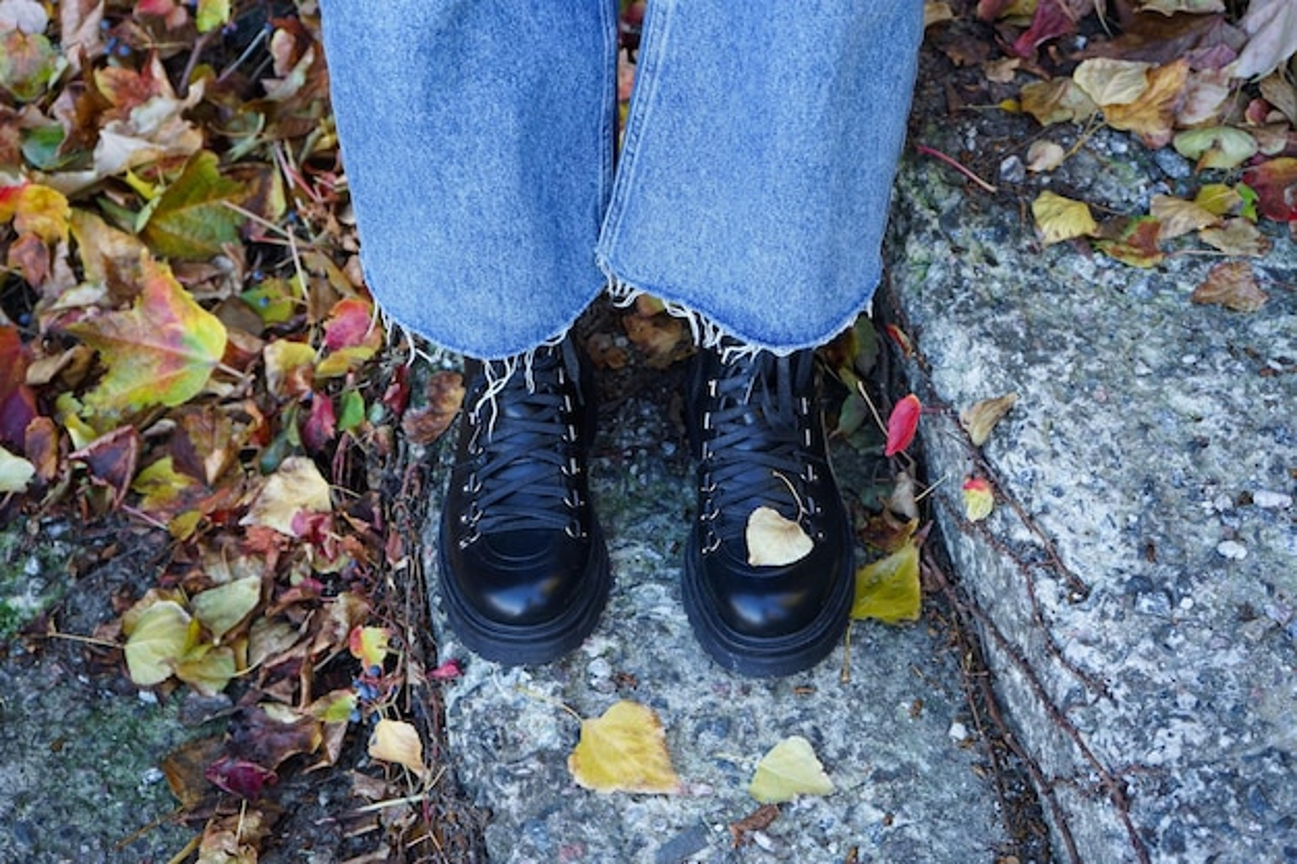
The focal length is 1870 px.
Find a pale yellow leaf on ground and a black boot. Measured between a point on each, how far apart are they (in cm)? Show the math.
Pale yellow leaf on ground: pixel (624, 753), depth ≈ 117.6 cm
Black boot: pixel (746, 479), depth ≈ 119.8 cm
Difference across the image ≈ 18.8 cm
Depth difference = 119.8 − 117.6 = 2.2 cm
Total distance = √(difference across the image² + depth difference²) = √(18.8² + 2.2²) = 18.9 cm
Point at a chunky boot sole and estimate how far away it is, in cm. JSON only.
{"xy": [531, 632], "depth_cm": 118.7}
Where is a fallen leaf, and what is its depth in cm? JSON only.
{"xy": [154, 347], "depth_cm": 135.0}
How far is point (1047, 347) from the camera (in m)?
1.24
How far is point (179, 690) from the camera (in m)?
1.27
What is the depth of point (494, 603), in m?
1.18
